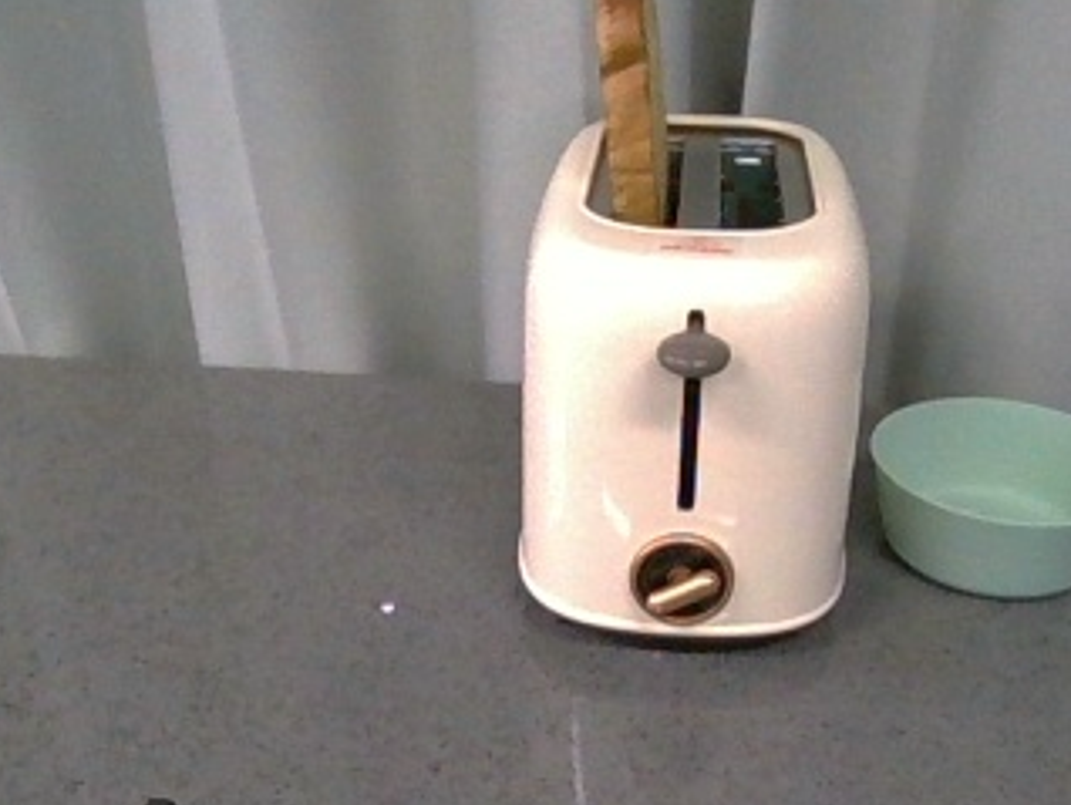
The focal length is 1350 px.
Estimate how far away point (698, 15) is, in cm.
66.5
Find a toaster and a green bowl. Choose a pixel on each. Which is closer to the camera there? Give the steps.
Toaster: at (692, 345), depth ≈ 45.0 cm
Green bowl: at (1052, 479), depth ≈ 63.7 cm
Comparison: 45.0 < 63.7
Answer: toaster
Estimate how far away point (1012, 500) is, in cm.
64.7
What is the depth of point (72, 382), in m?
0.779
